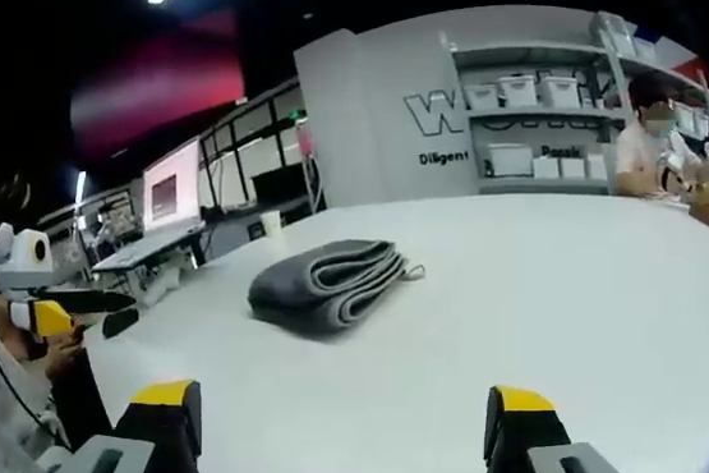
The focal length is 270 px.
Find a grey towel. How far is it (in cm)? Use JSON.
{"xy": [322, 290], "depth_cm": 29.3}
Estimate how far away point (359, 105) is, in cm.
255.1
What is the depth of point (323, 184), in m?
3.023
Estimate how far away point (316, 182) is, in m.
2.930
